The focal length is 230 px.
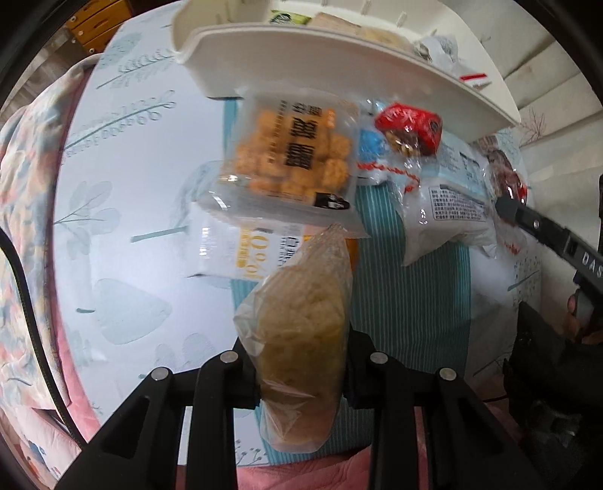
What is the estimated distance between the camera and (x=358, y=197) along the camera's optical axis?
179 millimetres

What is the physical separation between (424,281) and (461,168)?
0.107 metres

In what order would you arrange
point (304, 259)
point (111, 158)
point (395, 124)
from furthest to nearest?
point (111, 158)
point (395, 124)
point (304, 259)

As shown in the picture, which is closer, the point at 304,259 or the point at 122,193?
the point at 304,259

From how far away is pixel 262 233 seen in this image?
0.476 ft

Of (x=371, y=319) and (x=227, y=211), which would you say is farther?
(x=371, y=319)

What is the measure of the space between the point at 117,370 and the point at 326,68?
0.303m

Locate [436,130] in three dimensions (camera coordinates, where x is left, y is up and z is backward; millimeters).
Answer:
(-90, 82, -117)

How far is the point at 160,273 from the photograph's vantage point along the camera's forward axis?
0.156 meters

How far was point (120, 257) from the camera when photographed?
0.496 ft

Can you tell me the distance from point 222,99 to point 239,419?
282mm

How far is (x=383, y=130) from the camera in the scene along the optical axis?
12.9 cm

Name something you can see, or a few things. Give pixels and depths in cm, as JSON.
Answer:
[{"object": "oat stick pack", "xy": [234, 253], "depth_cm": 14.7}, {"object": "teal striped mat", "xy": [407, 302], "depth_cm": 18.2}, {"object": "red pack", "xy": [407, 124], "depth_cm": 11.8}]

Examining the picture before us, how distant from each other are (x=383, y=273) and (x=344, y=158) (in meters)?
0.096

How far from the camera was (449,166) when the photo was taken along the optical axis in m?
0.147

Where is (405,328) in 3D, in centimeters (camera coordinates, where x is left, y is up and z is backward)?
(-9.2, -6.4, -18.1)

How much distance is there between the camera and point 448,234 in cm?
14.0

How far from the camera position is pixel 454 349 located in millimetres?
190
